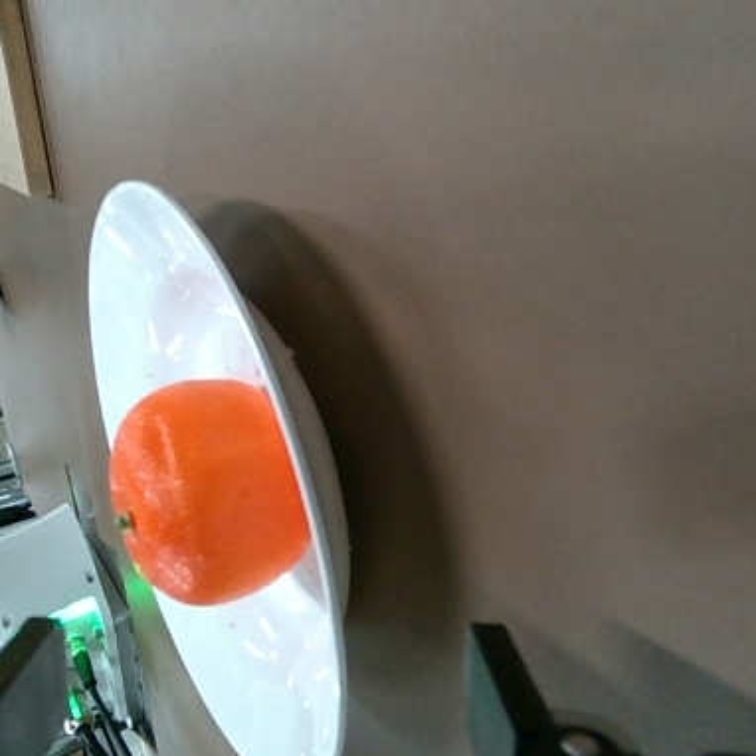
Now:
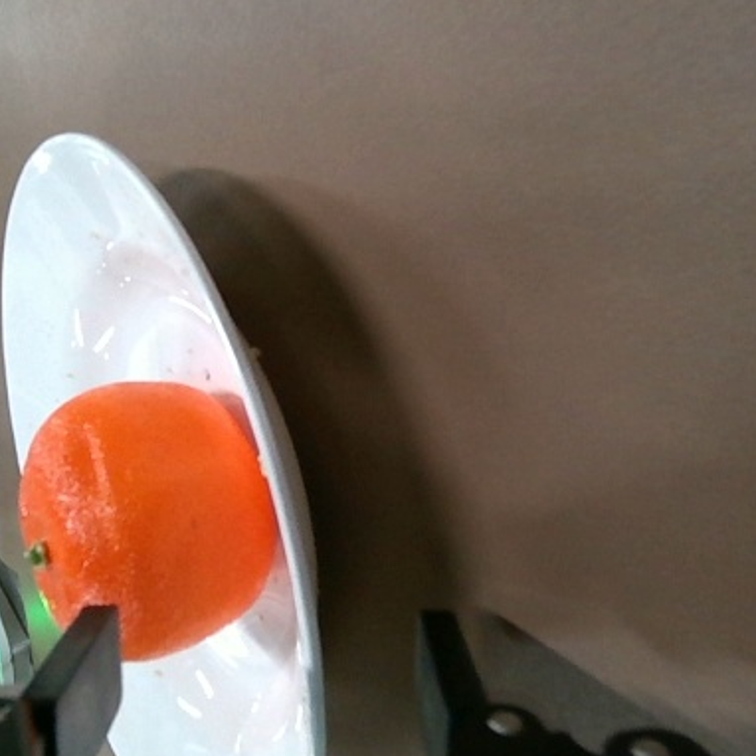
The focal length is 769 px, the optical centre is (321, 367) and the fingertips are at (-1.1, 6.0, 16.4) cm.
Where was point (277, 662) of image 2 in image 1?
[322, 608]
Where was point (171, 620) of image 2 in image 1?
[229, 570]
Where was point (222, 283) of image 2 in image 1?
[260, 298]
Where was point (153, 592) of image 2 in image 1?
[213, 548]
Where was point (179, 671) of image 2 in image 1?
[245, 617]
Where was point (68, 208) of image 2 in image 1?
[137, 238]
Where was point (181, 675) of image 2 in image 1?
[247, 620]
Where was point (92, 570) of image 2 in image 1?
[165, 531]
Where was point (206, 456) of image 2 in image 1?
[253, 439]
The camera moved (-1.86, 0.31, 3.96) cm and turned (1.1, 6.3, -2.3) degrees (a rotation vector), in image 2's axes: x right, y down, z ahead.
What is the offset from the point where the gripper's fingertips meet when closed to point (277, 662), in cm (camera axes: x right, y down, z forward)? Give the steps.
Match in image 1: (322, 608)
Lens distortion: small
Without the rotation = (322, 608) rotated by (-1.1, -6.3, 2.3) degrees = (227, 624)
Disparity in x = 227 - 277 = -50 px
Pixels from centre = 227 - 321 = -94 px
Depth = (focal length * move right - pixels from centre * move ahead) / disparity = (769 * (-1.86) - (-94) * 3.96) / (-50) = (-1430.34 - (-372.24)) / (-50) = -1058.1 / (-50) = 21.2 cm
Right of the camera = (x - centre x) * depth / focal length = (277 - 321) * 21.2 / 769 = -1.2 cm
Down from the camera = (y - centre y) * depth / focal length = (662 - 367) * 21.2 / 769 = 8.1 cm
From the fingertips = (right, down, depth) - fingertips = (-1.2, 8.1, 21.2) - (-1.1, 6.0, 16.4) = (-0.1, 2.1, 4.8) cm
Is that point where the fingertips would close? no
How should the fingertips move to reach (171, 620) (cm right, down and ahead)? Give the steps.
Match in image 1: (229, 570)
Lens distortion: small
Without the rotation = (229, 570) rotated by (-1.1, -6.3, 2.3) degrees = (132, 584)
Disparity in x = 132 - 171 = -39 px
Pixels from centre = 132 - 321 = -189 px
Depth = (focal length * move right - pixels from centre * move ahead) / disparity = (769 * (-1.86) - (-189) * 3.96) / (-39) = (-1430.34 - (-748.44)) / (-39) = -681.9 / (-39) = 17.5 cm
Right of the camera = (x - centre x) * depth / focal length = (171 - 321) * 17.5 / 769 = -3.4 cm
Down from the camera = (y - centre y) * depth / focal length = (620 - 367) * 17.5 / 769 = 5.8 cm
From the fingertips = (right, down, depth) - fingertips = (-3.4, 5.8, 17.5) - (-1.1, 6.0, 16.4) = (-2.3, -0.2, 1.1) cm
Is that point where the fingertips would close? maybe
